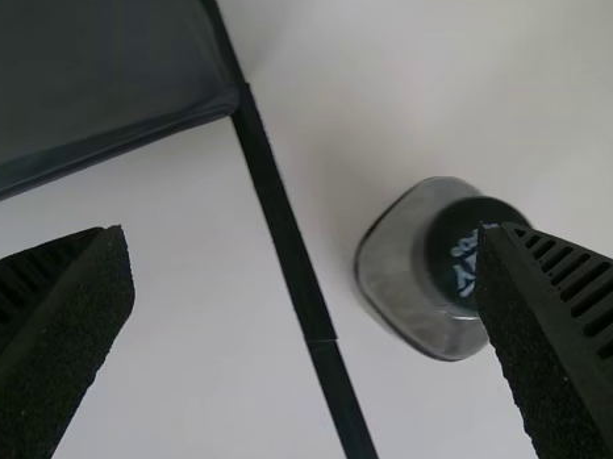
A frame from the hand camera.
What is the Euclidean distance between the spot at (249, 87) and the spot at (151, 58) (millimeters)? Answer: 98mm
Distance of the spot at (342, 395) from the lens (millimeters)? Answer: 317mm
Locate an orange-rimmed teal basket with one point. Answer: No orange-rimmed teal basket visible
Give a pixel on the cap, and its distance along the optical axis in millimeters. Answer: (461, 249), 161mm
